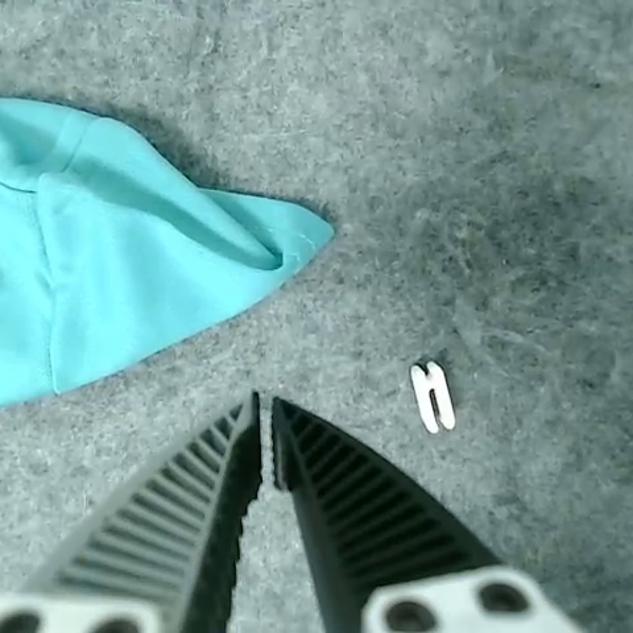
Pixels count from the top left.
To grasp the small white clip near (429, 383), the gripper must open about 1.0 centimeters.
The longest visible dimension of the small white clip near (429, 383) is 1.9 centimeters.
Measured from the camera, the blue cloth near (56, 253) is 17.6 centimeters away.
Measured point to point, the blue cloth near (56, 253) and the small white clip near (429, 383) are 11.9 centimeters apart.
